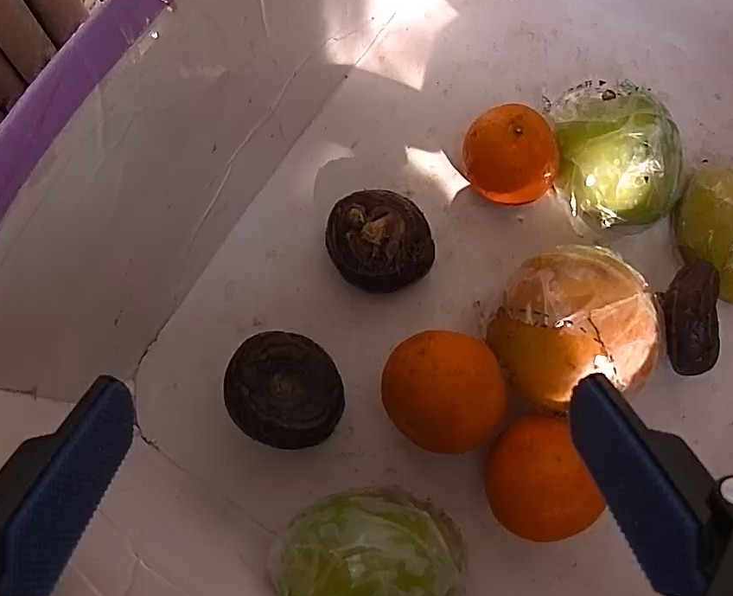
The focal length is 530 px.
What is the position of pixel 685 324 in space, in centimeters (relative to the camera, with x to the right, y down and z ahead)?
(11.2, 1.2, 16.4)

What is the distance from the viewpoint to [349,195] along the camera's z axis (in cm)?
19.1

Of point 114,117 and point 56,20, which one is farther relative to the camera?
point 56,20

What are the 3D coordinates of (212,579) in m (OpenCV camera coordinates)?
(-0.042, 0.080, 0.131)

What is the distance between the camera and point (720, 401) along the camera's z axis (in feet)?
0.607

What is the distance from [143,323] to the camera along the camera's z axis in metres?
0.184

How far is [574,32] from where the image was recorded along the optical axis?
229mm

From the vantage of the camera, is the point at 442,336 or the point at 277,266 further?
the point at 277,266

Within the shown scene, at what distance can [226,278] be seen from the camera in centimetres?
20.2

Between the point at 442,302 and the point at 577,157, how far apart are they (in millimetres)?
77

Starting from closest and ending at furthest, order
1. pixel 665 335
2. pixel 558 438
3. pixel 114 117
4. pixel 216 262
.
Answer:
pixel 114 117
pixel 558 438
pixel 665 335
pixel 216 262

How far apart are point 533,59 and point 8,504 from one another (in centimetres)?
25.5

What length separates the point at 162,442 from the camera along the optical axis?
0.186m

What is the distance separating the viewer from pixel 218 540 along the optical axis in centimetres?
15.7

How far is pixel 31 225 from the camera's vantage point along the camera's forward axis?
4.29 inches

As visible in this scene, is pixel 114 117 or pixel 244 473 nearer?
pixel 114 117

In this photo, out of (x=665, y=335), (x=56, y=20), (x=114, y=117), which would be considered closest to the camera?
(x=114, y=117)

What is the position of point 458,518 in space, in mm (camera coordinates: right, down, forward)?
(33, 80, 178)

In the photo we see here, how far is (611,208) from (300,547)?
6.32 inches

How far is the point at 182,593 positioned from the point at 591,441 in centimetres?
10.2

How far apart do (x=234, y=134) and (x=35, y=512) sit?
0.145 meters

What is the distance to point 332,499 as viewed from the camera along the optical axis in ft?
0.504

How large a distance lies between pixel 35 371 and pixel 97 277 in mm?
35
